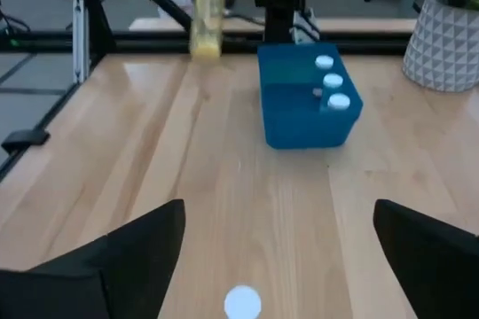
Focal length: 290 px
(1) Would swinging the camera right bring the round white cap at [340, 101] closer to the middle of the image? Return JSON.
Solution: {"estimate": "yes"}
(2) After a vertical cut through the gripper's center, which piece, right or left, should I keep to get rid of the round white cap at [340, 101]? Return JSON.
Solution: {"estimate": "left"}
